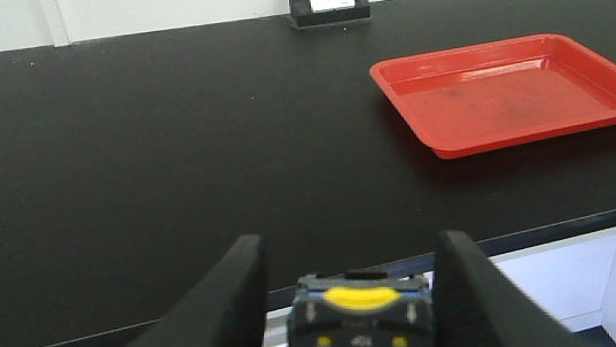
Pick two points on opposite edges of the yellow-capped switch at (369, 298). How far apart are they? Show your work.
Physical span: about 1.4 cm
Edge pixels: (323, 298), (396, 299)
Apparent span = sqrt((396 - 323)^2 + (299 - 298)^2) = 73 px
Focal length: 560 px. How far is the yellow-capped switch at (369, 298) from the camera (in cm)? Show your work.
Depth = focal length * physical span / apparent span = 560 * 1.4 / 73 = 10.7 cm
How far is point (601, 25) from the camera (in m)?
1.021
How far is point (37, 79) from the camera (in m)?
0.947
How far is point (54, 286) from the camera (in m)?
0.537
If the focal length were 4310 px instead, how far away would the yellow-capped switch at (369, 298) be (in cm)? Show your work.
Depth = focal length * physical span / apparent span = 4310 * 1.4 / 73 = 82.7 cm
